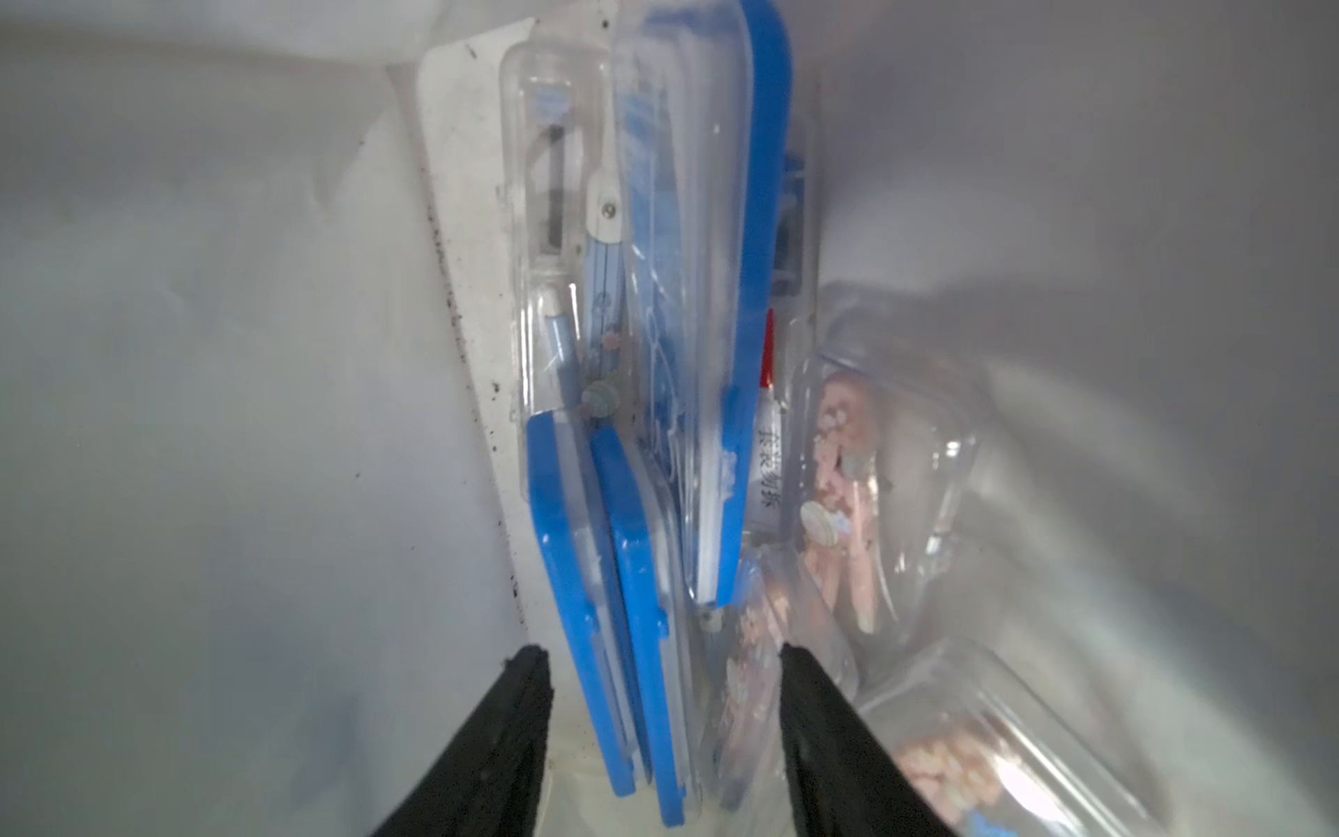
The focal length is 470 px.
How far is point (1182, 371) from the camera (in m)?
0.09
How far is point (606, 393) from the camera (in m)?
0.15
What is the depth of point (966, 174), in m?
0.10
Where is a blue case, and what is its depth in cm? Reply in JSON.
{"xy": [565, 501], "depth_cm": 13.0}
